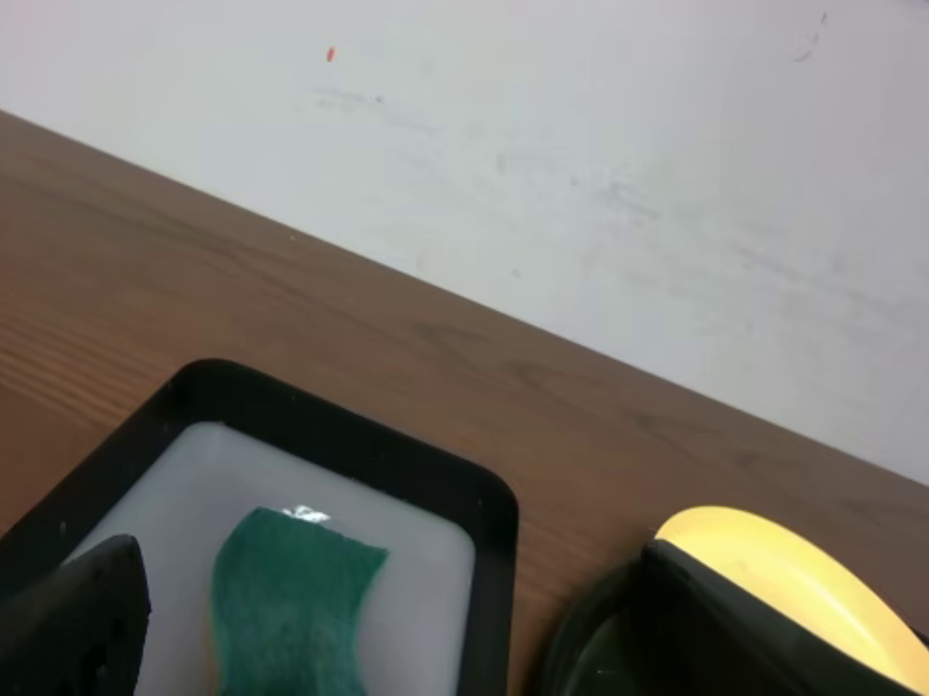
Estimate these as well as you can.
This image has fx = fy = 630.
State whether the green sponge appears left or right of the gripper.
left

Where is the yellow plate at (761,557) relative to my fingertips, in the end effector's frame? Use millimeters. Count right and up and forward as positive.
[219, -199, 205]

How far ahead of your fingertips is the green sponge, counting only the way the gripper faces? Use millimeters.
117

